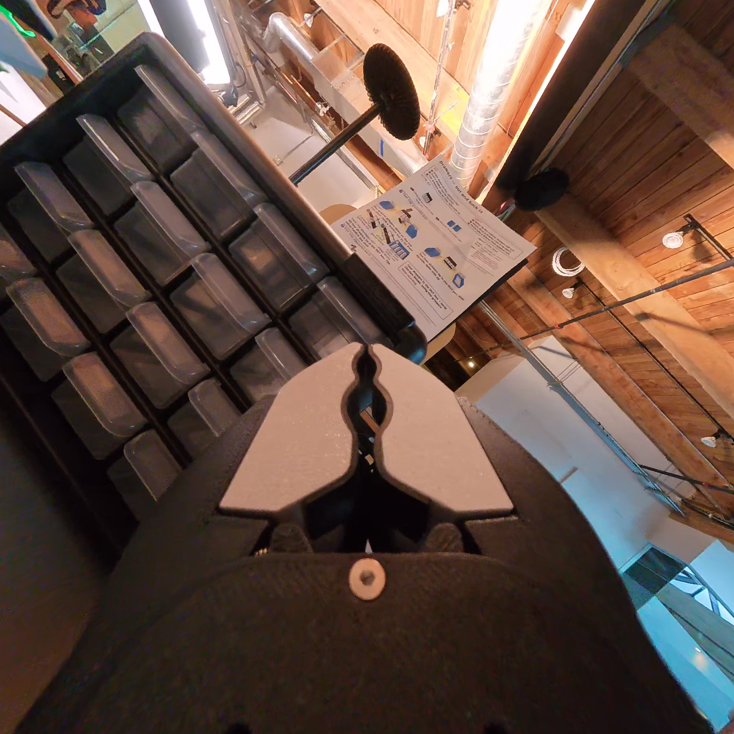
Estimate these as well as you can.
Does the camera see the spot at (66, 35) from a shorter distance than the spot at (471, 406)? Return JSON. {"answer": false}
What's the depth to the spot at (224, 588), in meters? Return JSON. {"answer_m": 0.05}
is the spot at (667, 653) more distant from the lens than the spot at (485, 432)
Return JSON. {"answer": true}
